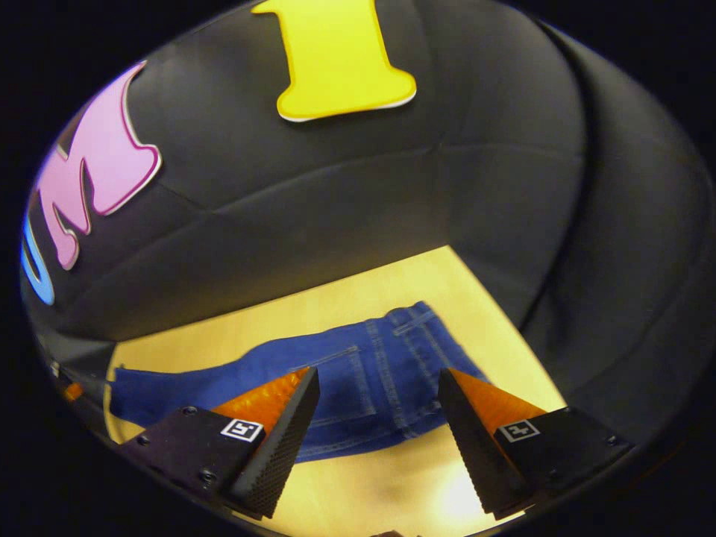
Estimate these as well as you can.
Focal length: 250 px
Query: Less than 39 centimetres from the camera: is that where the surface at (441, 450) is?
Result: Yes
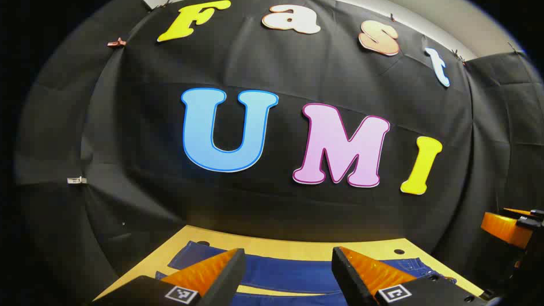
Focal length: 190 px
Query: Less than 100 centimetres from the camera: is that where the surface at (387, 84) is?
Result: Yes
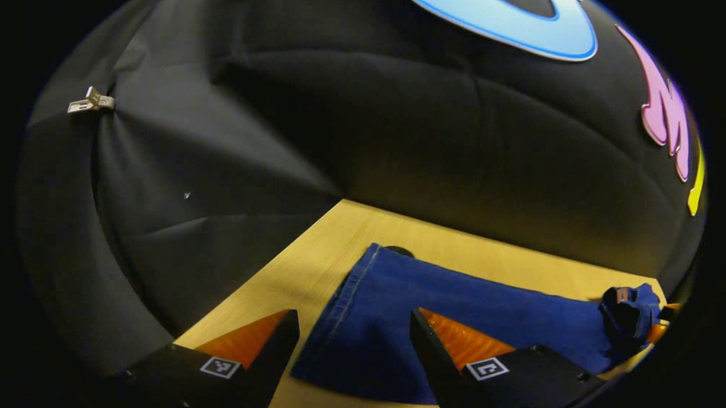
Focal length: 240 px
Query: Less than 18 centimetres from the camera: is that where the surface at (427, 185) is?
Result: No
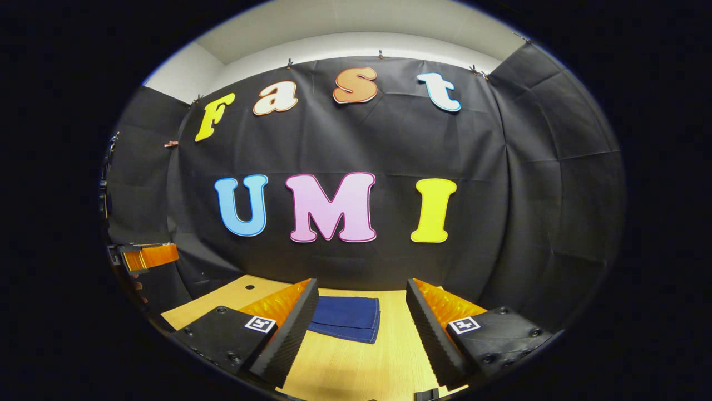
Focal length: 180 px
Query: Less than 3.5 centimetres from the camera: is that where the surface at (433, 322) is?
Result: No
